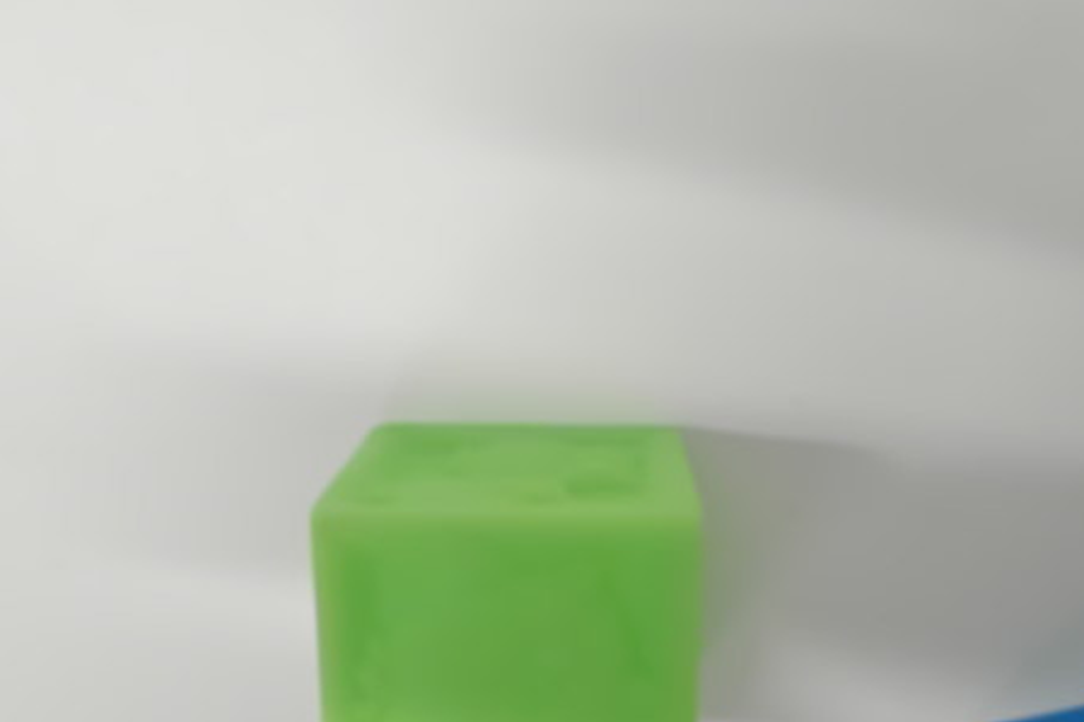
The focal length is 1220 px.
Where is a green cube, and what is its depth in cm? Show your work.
Location: (510, 571)
Endpoints: (322, 643), (698, 643)
Size in the image = 698 − 322 = 376 px
Physical size ≈ 5.2 cm
Depth = focal length × physical size ÷ size in the image = 1220 × 5.2 ÷ 376 = 16.9 cm
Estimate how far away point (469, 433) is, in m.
0.208
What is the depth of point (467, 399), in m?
0.213
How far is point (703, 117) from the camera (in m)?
0.199
